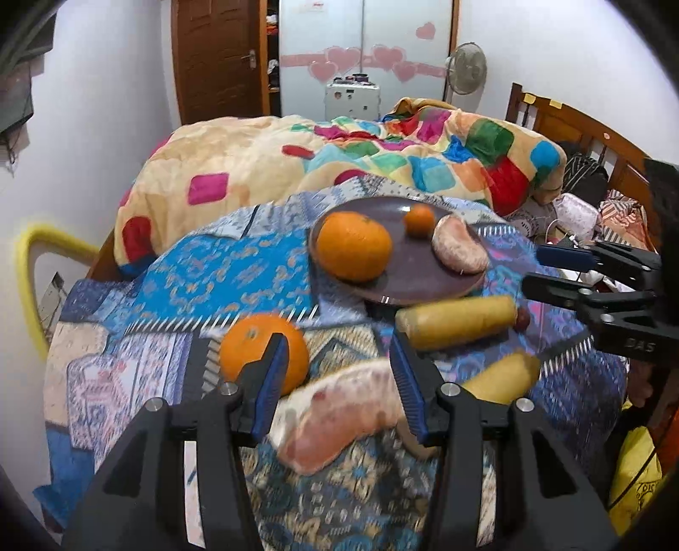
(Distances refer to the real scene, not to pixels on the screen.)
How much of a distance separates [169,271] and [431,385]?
30.0 cm

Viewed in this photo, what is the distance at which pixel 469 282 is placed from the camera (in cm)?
22.1

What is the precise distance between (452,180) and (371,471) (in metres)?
0.59

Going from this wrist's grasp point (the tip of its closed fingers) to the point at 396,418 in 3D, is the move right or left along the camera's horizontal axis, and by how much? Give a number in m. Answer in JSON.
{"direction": "right", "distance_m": 0.036}

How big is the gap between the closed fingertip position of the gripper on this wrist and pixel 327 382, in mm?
43

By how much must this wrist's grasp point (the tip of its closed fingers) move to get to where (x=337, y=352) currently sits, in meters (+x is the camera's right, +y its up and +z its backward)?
(-0.002, -0.027, -0.065)

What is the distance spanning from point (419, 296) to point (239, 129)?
2.509ft

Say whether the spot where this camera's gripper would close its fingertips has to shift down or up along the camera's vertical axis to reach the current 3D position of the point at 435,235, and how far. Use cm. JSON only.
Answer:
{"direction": "up", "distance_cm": 7.6}

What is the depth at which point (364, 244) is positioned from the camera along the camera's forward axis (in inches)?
8.15

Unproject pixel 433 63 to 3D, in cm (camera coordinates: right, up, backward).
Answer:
(75.4, 171.4, -150.9)

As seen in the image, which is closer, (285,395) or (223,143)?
(285,395)

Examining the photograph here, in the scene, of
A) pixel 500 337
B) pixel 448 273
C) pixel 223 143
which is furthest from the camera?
pixel 223 143

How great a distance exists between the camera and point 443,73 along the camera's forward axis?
5.148ft

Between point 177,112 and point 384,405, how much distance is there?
283.8cm

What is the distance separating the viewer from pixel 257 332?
0.16 m

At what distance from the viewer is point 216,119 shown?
0.74 meters

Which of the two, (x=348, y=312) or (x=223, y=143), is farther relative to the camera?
(x=223, y=143)

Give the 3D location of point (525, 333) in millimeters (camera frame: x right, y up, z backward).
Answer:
(178, -58, -201)

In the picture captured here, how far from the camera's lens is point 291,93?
61.94 inches

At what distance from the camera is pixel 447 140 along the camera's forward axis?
0.72 metres

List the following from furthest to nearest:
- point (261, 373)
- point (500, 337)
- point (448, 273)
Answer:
point (448, 273) → point (500, 337) → point (261, 373)

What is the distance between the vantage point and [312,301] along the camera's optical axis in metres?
0.23

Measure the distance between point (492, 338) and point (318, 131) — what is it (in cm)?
85.3

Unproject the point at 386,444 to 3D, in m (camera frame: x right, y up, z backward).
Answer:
(0.030, -0.112, -0.141)

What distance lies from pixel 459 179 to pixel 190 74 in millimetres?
2551

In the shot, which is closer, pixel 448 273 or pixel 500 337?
pixel 500 337

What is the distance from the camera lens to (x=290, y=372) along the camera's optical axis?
0.15 m
